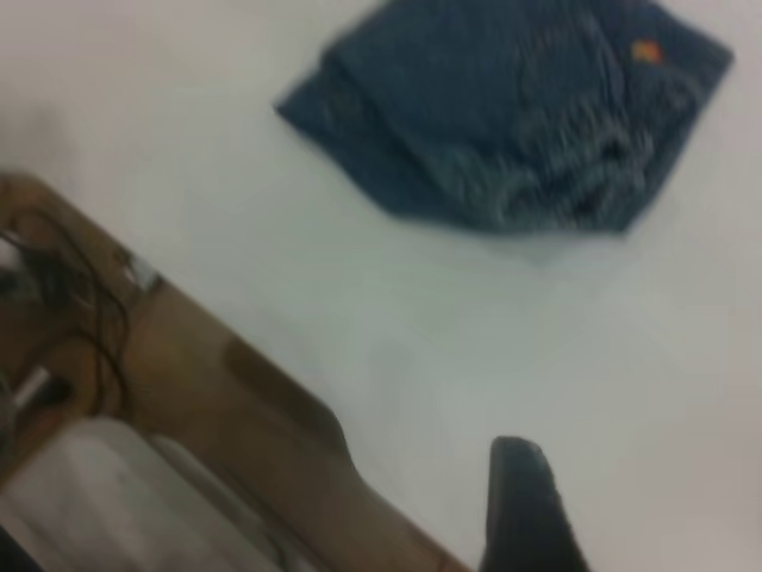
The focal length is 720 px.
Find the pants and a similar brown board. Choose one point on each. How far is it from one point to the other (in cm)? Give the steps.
Pants: at (512, 119), depth ≈ 50.5 cm
Similar brown board: at (239, 406), depth ≈ 49.7 cm
Offset in the image plane ≈ 27.3 cm
Depth offset = 50.5 − 49.7 = 0.8 cm
Straight-line distance = √(offset in the image plane² + depth offset²) = √(27.3² + 0.8²) = 27.3 cm
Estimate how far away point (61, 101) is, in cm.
58.7
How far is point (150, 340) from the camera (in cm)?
51.7
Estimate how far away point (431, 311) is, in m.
0.51
